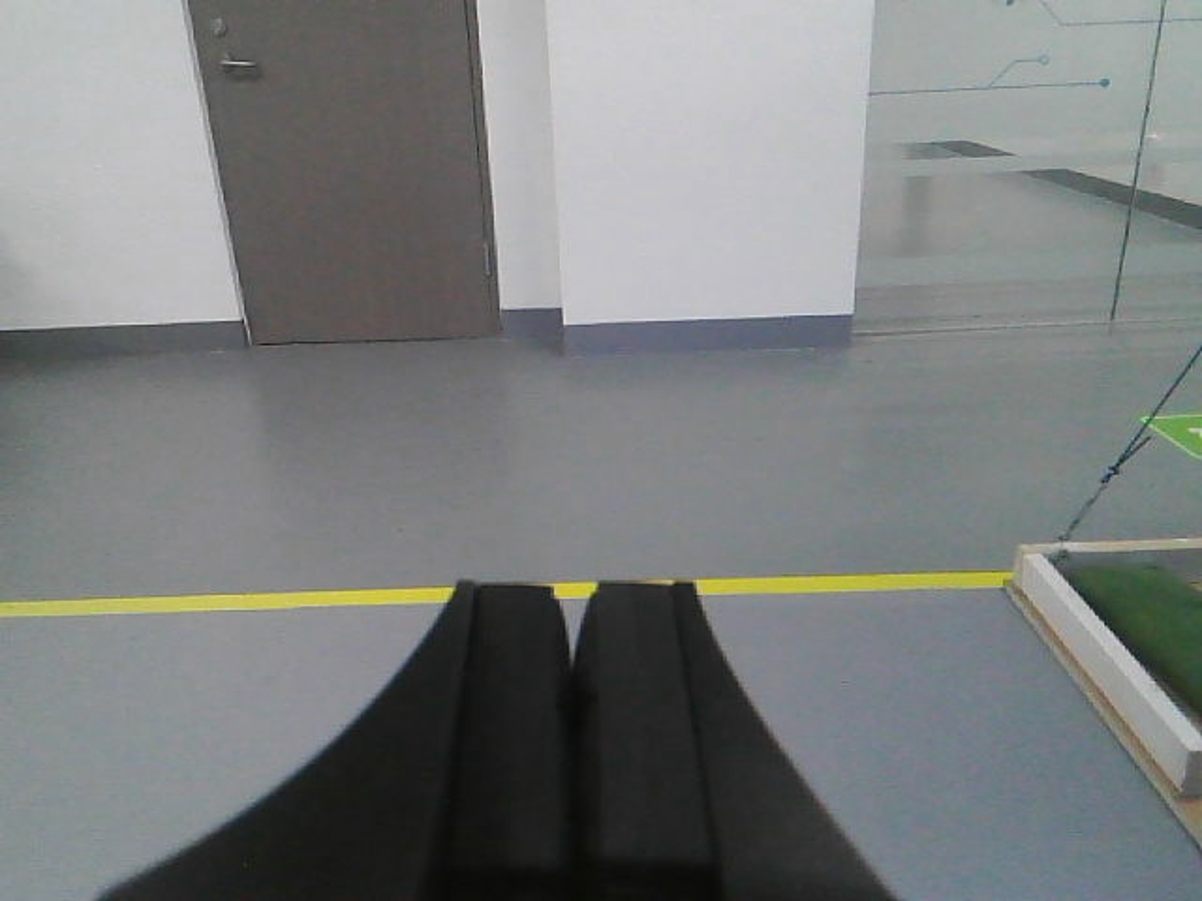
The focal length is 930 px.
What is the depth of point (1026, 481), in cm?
210.9
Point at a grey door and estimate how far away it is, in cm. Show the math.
Location: (350, 167)
Opposite edges: (220, 178), (486, 157)
Apparent size = √((486 - 220)² + (178 - 157)²) = 267 px
Physical size ≈ 90.1 cm
Depth = focal length × physical size / apparent size = 930 × 90.1 / 267 = 313.8 cm
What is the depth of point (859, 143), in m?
2.834
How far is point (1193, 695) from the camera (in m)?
1.352
